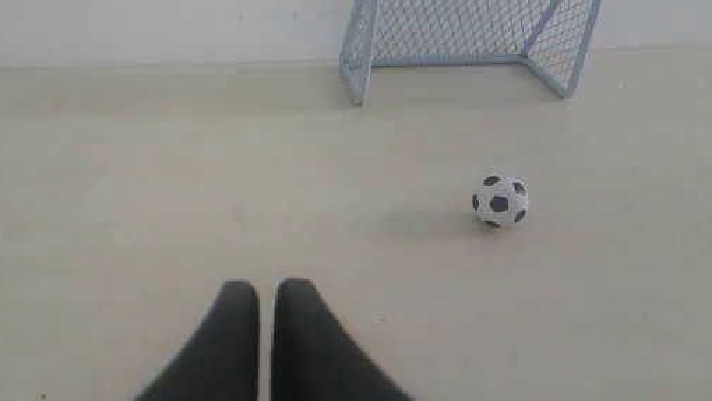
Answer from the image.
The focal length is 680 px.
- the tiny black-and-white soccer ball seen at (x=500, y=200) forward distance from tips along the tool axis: 31 cm.
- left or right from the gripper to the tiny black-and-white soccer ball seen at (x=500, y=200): Right.
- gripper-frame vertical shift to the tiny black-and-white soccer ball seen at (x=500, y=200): 10 cm down.
